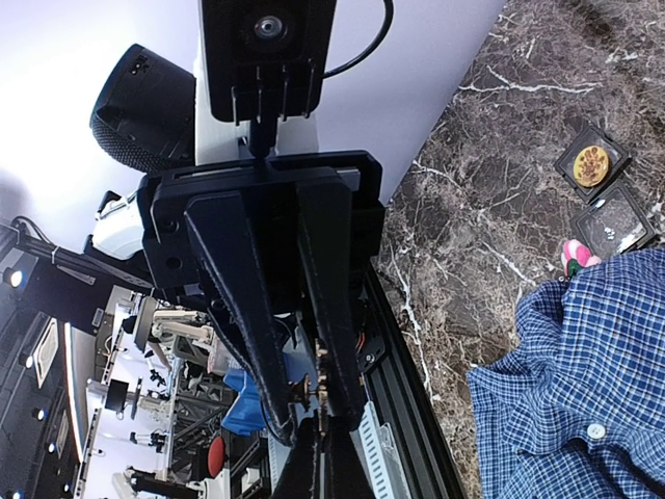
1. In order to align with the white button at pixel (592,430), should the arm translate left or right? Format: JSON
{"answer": "right"}
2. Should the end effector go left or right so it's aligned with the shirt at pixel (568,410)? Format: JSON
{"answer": "right"}
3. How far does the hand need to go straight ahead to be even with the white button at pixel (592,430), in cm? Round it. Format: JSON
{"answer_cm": 3}
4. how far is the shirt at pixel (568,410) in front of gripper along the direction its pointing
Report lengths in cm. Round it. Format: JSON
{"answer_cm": 4}
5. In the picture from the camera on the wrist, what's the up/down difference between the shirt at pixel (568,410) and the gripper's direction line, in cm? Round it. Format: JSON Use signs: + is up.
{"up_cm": -6}
